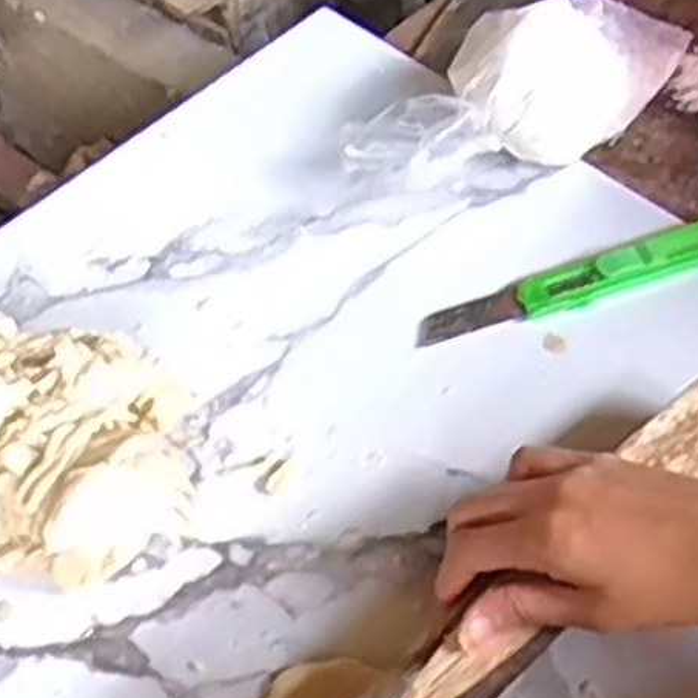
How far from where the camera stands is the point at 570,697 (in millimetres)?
435

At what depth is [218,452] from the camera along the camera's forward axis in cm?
51.7

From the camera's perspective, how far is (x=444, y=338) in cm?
53.8

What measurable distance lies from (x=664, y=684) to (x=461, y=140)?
0.962 feet

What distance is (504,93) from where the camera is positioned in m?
0.557

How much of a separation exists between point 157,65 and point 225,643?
698mm

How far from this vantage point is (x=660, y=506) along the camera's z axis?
1.318ft

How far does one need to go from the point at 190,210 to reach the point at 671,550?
0.337 m

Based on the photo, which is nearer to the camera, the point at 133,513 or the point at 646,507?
the point at 646,507

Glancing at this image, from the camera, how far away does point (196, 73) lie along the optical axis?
1.033m

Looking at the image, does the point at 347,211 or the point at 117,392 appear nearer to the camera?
the point at 117,392

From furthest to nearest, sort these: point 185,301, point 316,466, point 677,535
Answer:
point 185,301 → point 316,466 → point 677,535

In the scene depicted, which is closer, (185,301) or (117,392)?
(117,392)

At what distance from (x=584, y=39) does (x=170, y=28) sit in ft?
1.880

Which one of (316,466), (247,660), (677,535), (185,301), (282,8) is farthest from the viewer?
(282,8)

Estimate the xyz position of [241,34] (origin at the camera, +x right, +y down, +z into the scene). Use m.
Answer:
(-0.100, -0.294, 1.035)

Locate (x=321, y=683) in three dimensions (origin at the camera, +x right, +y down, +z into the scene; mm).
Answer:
(-11, 134, 441)

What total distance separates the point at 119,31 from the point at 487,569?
0.785 m

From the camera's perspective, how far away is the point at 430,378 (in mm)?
530

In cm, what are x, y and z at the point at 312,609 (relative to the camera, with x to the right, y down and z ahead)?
(-1.6, 11.1, 46.8)

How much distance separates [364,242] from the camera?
1.916 feet

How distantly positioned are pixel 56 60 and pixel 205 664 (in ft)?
2.671

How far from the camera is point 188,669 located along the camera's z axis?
459 millimetres
